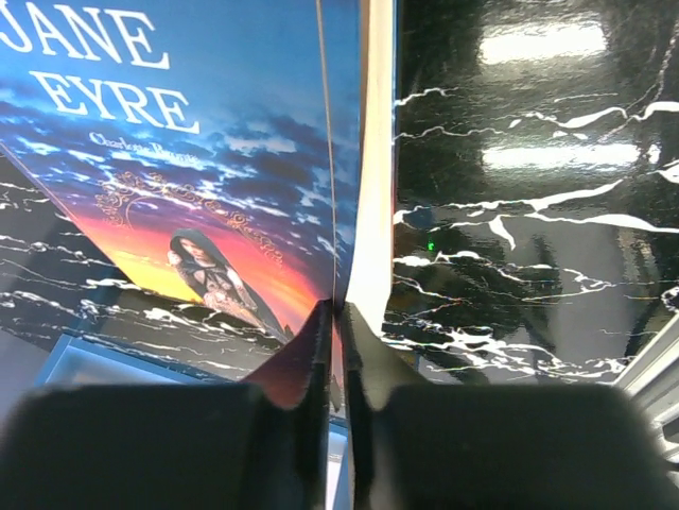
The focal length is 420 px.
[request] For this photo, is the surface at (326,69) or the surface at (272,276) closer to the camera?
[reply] Of the surface at (326,69) and the surface at (272,276), the lower depth value goes to the surface at (326,69).
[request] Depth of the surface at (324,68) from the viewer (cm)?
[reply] Along the camera's viewing axis, the surface at (324,68) is 9.5 cm out.
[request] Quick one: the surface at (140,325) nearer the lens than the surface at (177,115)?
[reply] No
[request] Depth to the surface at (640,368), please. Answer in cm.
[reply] From the lens, the surface at (640,368) is about 24.9 cm away.
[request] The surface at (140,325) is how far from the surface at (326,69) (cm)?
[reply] The surface at (326,69) and the surface at (140,325) are 37.3 cm apart.
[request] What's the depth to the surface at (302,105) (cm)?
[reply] The depth at the surface at (302,105) is 10.4 cm.
